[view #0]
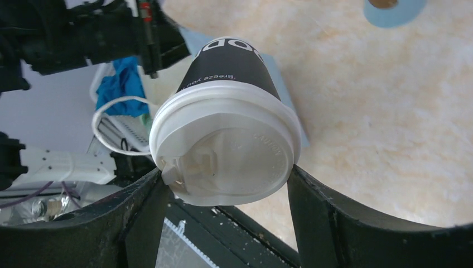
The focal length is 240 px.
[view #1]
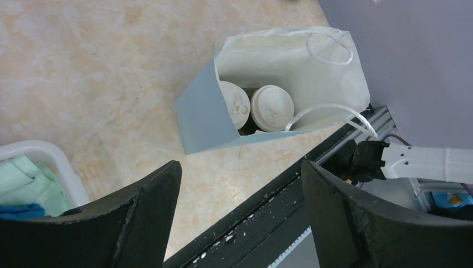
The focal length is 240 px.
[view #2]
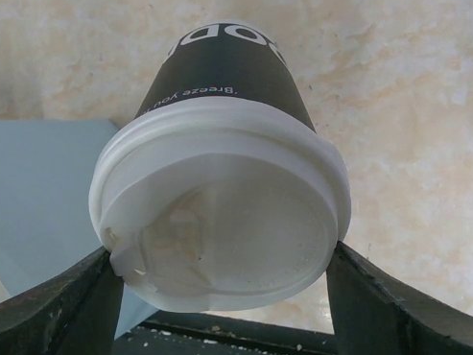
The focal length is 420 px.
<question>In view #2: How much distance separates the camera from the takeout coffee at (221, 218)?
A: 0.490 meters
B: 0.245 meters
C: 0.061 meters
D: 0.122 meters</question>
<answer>D</answer>
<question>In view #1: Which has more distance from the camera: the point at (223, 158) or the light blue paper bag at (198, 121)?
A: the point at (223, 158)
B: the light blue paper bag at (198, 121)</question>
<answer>A</answer>
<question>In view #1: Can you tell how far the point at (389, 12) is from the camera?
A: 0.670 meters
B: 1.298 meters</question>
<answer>A</answer>
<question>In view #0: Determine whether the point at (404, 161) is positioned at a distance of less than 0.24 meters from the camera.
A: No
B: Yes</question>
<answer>A</answer>
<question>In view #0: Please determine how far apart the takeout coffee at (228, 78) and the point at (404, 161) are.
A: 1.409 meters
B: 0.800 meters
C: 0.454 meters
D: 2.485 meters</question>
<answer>C</answer>
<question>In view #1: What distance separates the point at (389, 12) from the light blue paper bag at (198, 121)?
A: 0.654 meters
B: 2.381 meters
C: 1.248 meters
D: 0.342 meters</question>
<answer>A</answer>
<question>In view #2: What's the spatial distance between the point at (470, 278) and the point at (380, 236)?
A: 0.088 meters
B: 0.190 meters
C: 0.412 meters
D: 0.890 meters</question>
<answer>A</answer>
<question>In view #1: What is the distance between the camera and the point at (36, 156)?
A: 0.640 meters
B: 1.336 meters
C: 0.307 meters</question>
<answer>C</answer>
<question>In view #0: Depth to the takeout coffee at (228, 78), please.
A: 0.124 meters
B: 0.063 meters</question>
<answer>A</answer>
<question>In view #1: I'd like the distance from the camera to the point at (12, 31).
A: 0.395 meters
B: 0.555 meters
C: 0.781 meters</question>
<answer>A</answer>
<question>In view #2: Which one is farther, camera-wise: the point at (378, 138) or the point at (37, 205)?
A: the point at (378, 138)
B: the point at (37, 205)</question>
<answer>A</answer>
